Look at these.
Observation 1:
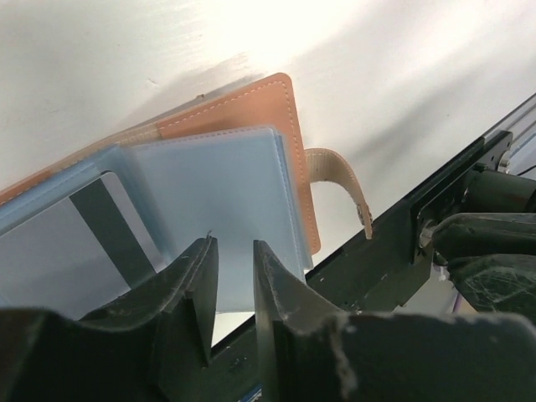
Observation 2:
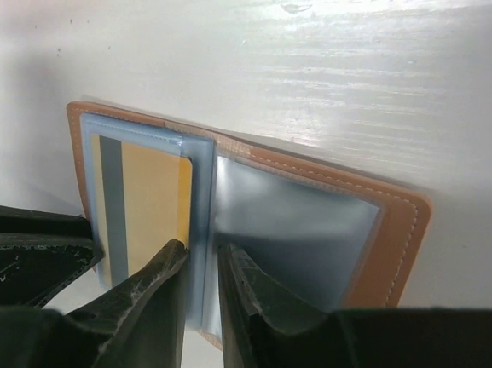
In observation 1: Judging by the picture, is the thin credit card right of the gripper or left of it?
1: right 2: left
2
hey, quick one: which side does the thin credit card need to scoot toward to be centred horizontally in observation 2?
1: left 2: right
2
